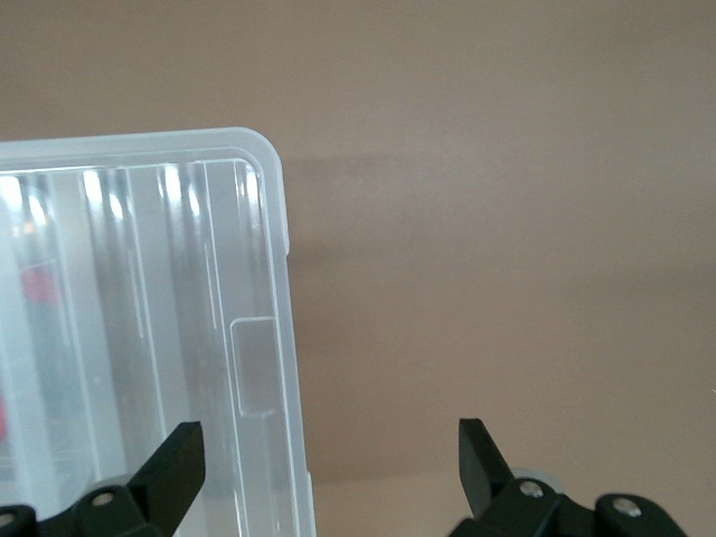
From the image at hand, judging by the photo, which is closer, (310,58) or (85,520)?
(85,520)

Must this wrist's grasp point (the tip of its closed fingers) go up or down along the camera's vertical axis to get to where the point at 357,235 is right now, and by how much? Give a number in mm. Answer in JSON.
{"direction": "up", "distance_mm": 103}

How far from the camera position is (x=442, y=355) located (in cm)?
55.8

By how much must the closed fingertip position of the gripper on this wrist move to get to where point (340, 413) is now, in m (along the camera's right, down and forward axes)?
(-0.015, 0.126, 0.399)

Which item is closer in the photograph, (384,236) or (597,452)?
(384,236)

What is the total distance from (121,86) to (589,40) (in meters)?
0.56

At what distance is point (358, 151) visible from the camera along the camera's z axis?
1.713 ft

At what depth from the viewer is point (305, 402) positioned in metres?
0.56

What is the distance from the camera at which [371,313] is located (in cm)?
54.9

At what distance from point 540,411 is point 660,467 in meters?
0.19

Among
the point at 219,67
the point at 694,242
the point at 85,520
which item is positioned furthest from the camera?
the point at 694,242

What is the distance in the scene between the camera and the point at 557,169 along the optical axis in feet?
1.75

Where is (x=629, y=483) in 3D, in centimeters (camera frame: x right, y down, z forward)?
(36.9, 29.4, 59.0)

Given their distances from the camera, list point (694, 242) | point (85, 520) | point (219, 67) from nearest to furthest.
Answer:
point (85, 520)
point (219, 67)
point (694, 242)

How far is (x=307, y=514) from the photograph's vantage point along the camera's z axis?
357 mm

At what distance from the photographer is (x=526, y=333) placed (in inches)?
21.98

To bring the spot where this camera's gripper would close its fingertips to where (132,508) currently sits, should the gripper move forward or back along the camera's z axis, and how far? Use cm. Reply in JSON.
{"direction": "back", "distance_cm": 6.3}

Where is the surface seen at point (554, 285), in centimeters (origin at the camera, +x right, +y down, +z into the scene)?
(24.7, 2.0, 55.2)

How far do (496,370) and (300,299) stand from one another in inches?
10.63

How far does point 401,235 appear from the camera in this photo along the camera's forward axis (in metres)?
0.54

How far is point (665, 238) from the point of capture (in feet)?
1.80

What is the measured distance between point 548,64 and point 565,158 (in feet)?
0.37

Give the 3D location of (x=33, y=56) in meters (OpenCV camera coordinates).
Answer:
(-0.373, -0.243, 0.488)

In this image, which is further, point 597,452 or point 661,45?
point 597,452

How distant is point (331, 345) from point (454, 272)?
0.18 metres

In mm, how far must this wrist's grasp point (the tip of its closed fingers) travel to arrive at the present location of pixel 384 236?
389

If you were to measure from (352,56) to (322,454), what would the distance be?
0.50 meters
